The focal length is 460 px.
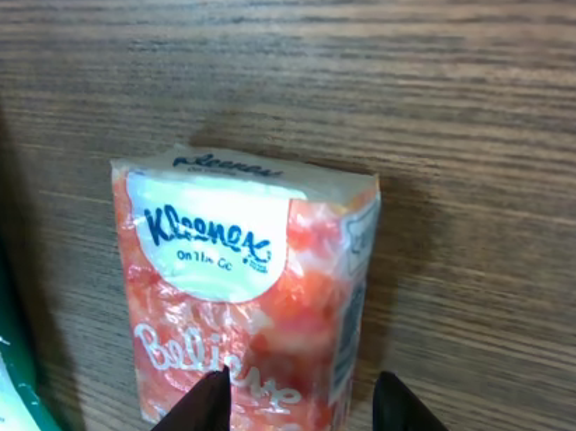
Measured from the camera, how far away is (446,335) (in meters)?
0.106

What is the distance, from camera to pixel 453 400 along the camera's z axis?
11.1 centimetres

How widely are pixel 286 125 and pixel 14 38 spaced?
0.087 meters

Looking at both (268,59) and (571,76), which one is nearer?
(571,76)

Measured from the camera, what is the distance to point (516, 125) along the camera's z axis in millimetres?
86

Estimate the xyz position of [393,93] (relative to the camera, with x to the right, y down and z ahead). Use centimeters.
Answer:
(2.2, -2.5, 9.4)

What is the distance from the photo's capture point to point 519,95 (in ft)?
0.276

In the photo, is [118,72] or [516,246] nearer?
[516,246]

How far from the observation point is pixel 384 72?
0.093 metres

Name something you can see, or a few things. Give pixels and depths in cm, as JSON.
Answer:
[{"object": "small orange-red Kleenex tissue pack", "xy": [243, 312], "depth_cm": 9.5}]

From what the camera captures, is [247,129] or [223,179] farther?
[247,129]

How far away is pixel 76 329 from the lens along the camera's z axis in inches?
6.52

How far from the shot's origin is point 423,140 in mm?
94

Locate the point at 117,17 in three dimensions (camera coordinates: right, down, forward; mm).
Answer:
(-43, -49, 115)

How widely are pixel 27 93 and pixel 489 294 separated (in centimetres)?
13.8

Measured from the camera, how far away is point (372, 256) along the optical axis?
4.22 inches

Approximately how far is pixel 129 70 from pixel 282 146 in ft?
0.151

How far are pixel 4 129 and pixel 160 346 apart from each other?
0.091 metres
